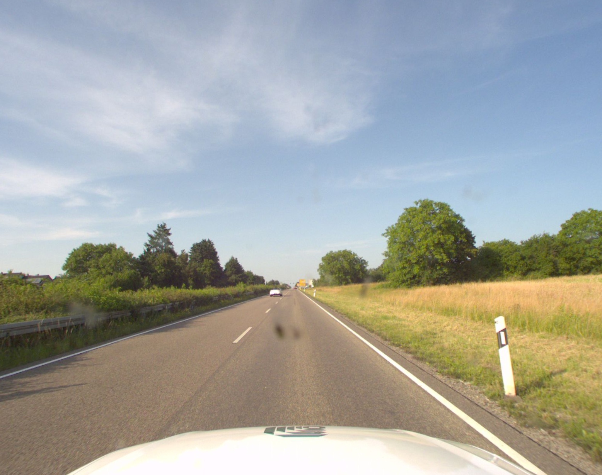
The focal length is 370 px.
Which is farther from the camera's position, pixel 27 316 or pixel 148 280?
pixel 148 280

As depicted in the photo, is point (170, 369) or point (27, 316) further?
point (27, 316)

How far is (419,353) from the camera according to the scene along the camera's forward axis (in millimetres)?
8075

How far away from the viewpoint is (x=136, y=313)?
14777mm

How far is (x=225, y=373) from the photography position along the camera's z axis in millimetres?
6359

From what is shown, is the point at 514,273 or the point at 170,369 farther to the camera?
the point at 514,273

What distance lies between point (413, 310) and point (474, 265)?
36.5 meters

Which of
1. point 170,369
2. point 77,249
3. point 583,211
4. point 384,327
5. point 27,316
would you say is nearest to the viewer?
point 170,369

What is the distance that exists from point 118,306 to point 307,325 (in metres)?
6.97

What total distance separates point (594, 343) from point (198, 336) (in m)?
10.3

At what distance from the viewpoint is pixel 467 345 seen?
8.80 meters

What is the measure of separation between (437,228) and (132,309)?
42.8 metres

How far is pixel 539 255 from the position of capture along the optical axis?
177 ft

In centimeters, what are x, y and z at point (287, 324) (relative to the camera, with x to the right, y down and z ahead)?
(-57, 348, 1471)

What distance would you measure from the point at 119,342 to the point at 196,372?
524 cm

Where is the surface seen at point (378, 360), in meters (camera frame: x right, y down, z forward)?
(1.57, 2.49, 7.47)

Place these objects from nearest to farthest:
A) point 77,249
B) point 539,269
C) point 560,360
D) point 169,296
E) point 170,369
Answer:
point 170,369
point 560,360
point 169,296
point 539,269
point 77,249

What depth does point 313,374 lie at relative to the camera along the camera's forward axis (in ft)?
20.6

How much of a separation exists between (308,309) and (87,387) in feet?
62.8

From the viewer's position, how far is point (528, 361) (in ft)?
24.1

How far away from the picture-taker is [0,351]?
7621 millimetres

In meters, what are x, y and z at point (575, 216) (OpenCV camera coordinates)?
(42.26, -2.81, 60.11)

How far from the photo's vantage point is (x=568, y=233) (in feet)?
196
